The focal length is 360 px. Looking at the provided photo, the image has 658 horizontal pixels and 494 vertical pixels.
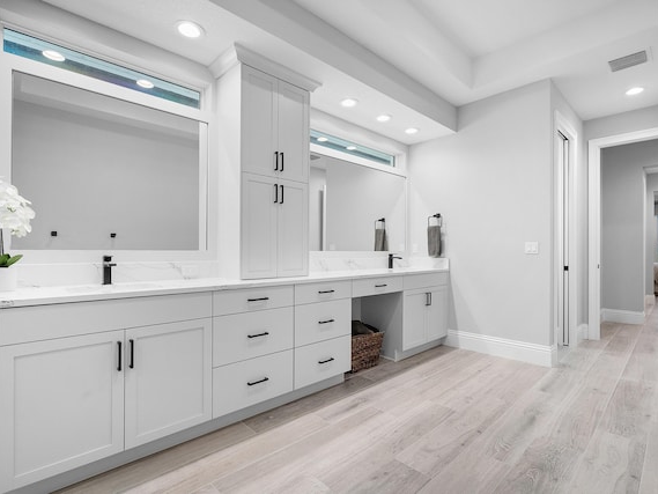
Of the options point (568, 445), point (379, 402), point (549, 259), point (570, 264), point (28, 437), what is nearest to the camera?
point (28, 437)

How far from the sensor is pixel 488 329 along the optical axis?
362cm

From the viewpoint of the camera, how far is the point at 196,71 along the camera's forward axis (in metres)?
2.55

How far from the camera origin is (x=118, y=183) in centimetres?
226

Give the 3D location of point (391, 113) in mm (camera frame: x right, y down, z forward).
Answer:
(601, -1281, 3426)

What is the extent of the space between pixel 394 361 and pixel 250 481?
1976mm

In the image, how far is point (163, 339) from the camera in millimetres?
1837

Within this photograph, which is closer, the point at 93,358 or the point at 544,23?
the point at 93,358

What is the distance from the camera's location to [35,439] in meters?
1.49

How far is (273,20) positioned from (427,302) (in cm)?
276

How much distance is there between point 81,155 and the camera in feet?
6.96

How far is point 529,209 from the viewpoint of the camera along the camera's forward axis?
11.0ft

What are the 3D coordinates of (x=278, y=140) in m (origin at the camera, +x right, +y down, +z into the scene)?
(-0.37, -0.78, 2.61)

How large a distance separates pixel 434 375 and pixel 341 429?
121cm

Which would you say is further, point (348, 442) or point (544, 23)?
point (544, 23)

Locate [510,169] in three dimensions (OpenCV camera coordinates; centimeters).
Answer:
(177, -76, 348)

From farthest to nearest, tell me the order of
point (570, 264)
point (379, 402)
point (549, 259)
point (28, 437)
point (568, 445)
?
point (570, 264), point (549, 259), point (379, 402), point (568, 445), point (28, 437)

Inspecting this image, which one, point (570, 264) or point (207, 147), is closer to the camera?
point (207, 147)

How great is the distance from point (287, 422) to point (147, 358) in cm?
94

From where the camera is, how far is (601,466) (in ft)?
5.75

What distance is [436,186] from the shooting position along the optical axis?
4.09 meters

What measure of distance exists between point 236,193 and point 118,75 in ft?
3.40

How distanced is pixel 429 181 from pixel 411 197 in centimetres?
30
